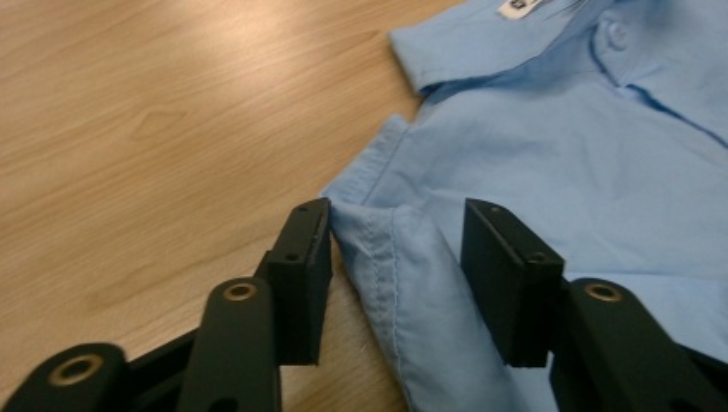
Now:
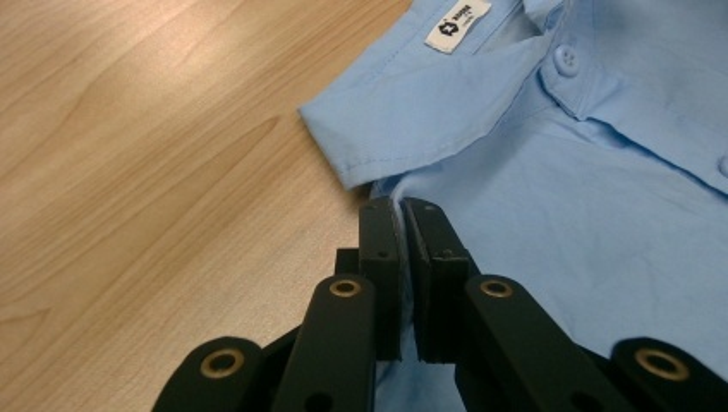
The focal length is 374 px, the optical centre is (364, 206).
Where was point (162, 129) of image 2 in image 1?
[288, 22]
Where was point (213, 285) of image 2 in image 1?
[306, 123]
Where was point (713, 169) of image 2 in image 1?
out of view
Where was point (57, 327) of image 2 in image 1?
[187, 124]
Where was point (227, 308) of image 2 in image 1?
[313, 139]
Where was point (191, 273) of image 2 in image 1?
[291, 113]
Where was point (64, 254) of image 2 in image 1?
[201, 82]
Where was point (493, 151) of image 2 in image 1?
[545, 79]
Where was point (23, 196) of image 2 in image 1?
[180, 42]
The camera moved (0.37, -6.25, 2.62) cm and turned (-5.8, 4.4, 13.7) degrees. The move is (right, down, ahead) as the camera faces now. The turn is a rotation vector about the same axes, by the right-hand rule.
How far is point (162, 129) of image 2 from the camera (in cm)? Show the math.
Match in image 1: (288, 22)
Lens distortion: small
With the camera's turn undone = (288, 22) rotated by (5.8, -4.4, -13.7) degrees = (203, -3)
Disparity in y = -3 − 129 = -132 px
Pixels from centre = -3 − 206 = -209 px
Depth = (focal length × move down − pixels from centre × move ahead) ÷ disparity = (374 × (-6.25) − (-209) × 2.62) ÷ (-132) = (-2337.5 − (-547.58)) ÷ (-132) = -1789.92 ÷ (-132) = 13.6 cm
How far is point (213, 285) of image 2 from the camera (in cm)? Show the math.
Match in image 1: (306, 123)
Lens distortion: small
With the camera's turn undone = (306, 123) rotated by (5.8, -4.4, -13.7) degrees = (251, 101)
Disparity in y = 101 − 285 = -184 px
Pixels from centre = 101 − 206 = -105 px
Depth = (focal length × move down − pixels from centre × move ahead) ÷ disparity = (374 × (-6.25) − (-105) × 2.62) ÷ (-184) = (-2337.5 − (-275.1)) ÷ (-184) = -2062.4 ÷ (-184) = 11.2 cm
